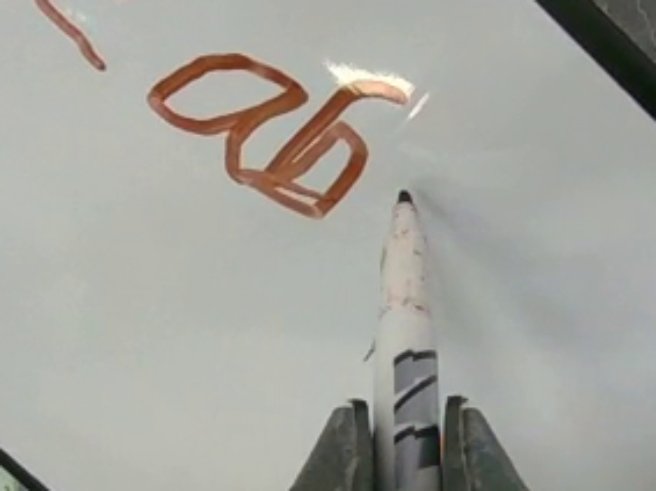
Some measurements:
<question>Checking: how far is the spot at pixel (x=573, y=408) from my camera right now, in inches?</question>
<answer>7.8 inches.</answer>
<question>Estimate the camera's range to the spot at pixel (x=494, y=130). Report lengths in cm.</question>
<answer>17.7 centimetres.</answer>
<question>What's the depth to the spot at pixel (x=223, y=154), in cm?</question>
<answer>20.7 centimetres.</answer>
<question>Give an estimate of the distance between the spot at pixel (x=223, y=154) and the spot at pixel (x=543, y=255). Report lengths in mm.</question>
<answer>68 millimetres.</answer>
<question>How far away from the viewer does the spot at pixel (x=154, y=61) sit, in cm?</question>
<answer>20.4 centimetres.</answer>
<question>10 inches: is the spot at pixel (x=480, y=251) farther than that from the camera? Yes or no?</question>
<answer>No.</answer>
